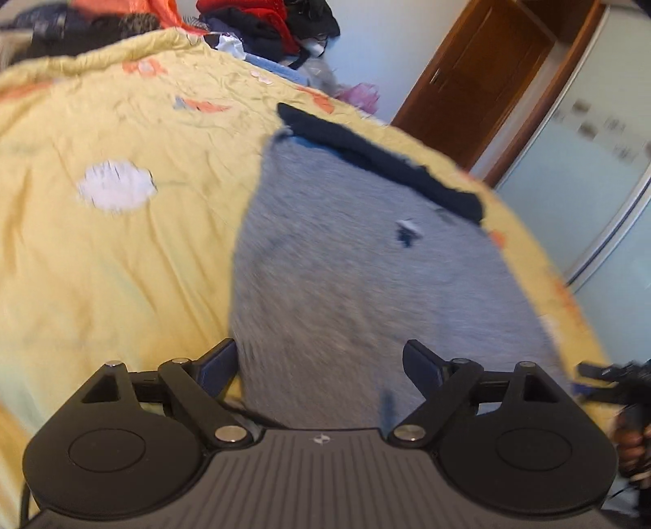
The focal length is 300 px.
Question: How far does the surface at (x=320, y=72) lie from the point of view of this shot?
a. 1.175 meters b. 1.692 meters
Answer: b. 1.692 meters

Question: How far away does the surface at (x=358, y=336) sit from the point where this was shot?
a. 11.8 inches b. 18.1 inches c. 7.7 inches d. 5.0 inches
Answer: c. 7.7 inches

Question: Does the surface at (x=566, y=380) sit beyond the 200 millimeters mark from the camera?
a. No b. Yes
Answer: b. Yes

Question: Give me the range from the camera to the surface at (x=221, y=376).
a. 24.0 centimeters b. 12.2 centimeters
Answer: b. 12.2 centimeters

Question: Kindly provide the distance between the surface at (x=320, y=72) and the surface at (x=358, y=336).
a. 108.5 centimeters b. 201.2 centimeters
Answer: b. 201.2 centimeters

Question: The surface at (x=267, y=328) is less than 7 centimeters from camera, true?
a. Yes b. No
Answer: b. No

